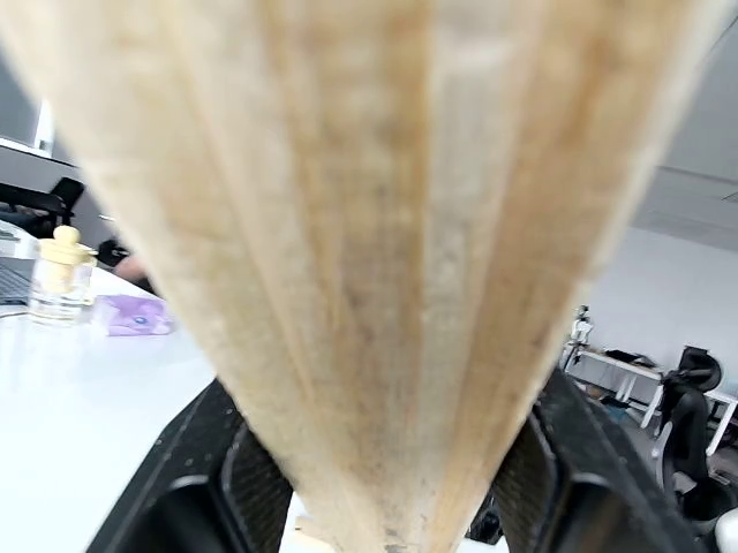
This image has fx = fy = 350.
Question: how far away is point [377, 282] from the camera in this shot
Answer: 4.7 centimetres.

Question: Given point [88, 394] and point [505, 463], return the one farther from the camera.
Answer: Point [88, 394].

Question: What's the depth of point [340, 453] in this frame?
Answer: 6.1 centimetres.

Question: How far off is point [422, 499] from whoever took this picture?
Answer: 6.6 centimetres.

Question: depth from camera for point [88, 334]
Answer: 67.6 centimetres.

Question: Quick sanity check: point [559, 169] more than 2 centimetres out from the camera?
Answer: Yes.

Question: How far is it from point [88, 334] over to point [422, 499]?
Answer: 83.7 centimetres.

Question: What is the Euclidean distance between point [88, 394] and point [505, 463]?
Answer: 63.6 centimetres.

